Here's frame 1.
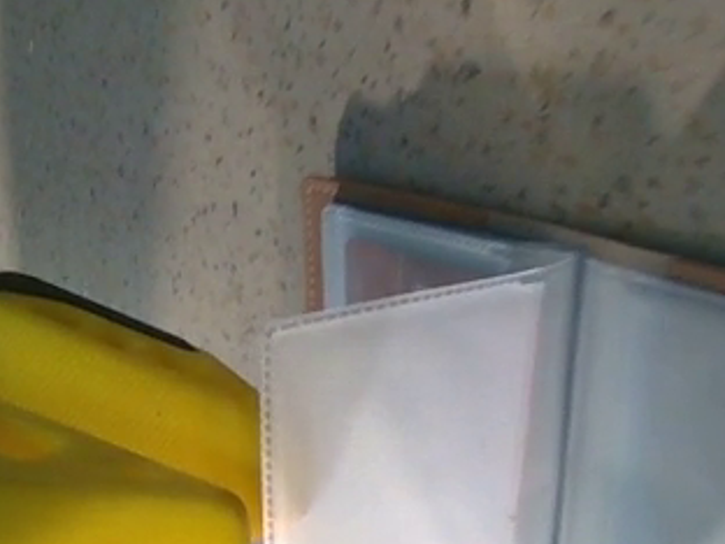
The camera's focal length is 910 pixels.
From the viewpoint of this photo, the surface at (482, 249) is 6.8 inches away.
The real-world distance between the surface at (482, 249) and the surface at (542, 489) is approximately 1.8 inches.
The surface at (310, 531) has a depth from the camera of 5.3 inches.
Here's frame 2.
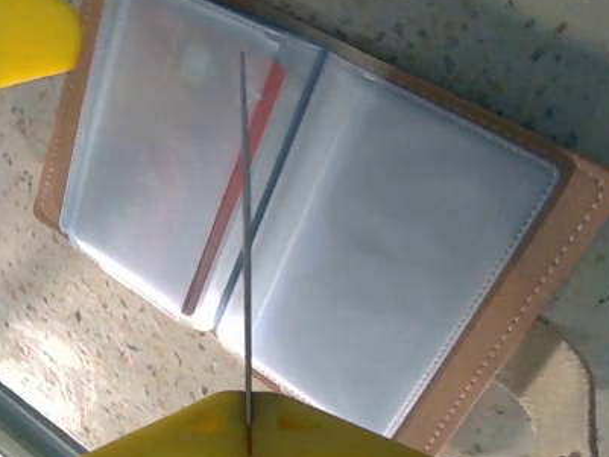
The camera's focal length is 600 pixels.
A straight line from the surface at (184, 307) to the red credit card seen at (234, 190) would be 1.8 inches long.
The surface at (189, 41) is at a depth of 6.3 inches.
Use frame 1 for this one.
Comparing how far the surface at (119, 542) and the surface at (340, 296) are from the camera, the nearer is the surface at (119, 542).
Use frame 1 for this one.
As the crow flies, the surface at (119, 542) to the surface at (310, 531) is 1.8 inches.
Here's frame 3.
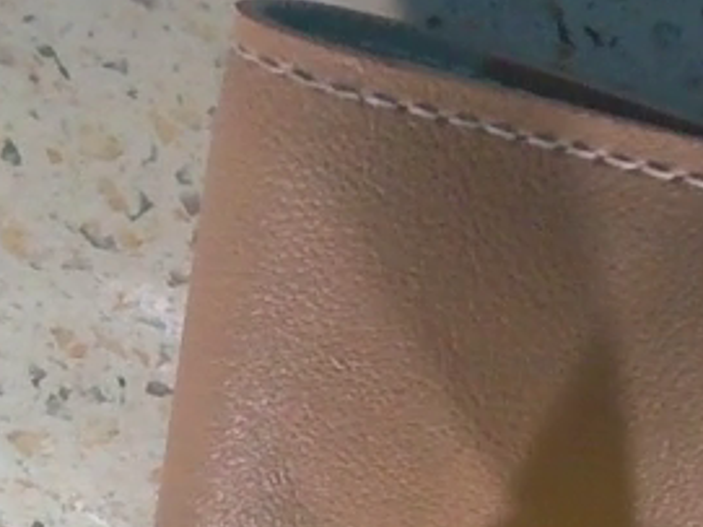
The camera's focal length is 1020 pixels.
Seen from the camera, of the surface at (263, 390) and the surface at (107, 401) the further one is the surface at (107, 401).
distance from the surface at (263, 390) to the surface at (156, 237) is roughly 1.2 inches
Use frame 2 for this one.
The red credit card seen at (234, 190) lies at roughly 6.6 inches from the camera.
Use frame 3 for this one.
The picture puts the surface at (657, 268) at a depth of 3.0 inches.
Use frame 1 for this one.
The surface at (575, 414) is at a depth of 6.4 inches.
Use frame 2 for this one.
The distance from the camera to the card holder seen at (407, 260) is 6.1 inches.
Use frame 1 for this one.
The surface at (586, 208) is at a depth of 6.5 inches.
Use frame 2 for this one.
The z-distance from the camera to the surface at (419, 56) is 5.9 inches.
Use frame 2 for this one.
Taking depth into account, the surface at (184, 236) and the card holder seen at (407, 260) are 2.7 inches apart.
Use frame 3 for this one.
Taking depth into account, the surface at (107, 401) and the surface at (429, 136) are 2.3 inches apart.
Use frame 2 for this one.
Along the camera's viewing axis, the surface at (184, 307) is 7.4 inches out.
